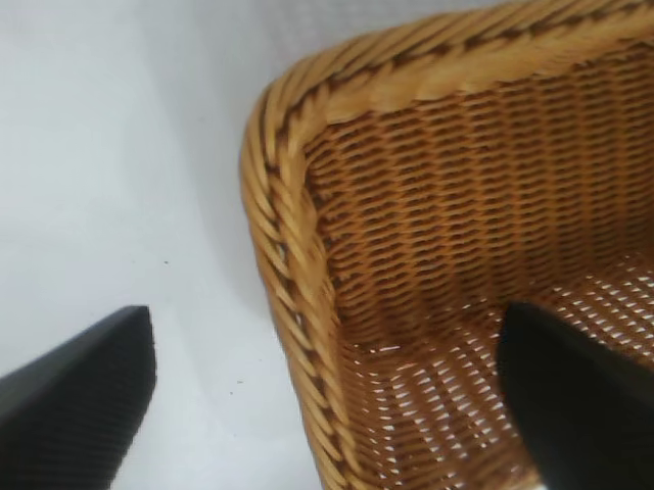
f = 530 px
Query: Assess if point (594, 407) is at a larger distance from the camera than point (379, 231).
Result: no
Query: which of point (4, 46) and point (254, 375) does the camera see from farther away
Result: point (254, 375)
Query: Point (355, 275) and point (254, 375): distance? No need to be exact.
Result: 76 mm
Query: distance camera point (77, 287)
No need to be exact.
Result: 233 mm
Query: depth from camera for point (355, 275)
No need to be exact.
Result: 252 mm
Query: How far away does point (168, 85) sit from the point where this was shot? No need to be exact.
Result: 225 mm
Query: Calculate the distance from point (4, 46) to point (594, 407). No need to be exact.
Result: 227 mm
